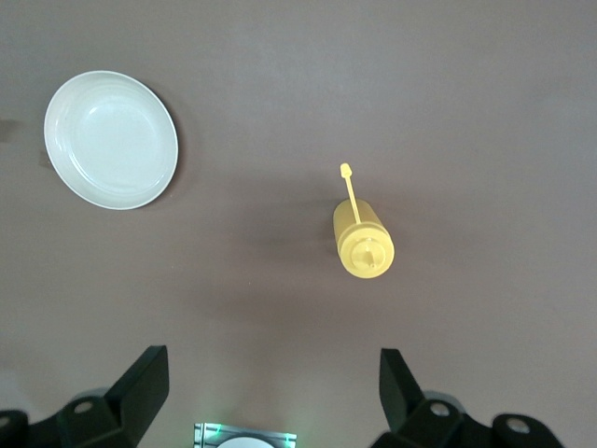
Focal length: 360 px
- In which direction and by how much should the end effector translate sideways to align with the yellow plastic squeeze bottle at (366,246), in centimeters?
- Best guess: 9 cm right.
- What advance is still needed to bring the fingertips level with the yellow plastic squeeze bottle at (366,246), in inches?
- 9 in ahead.
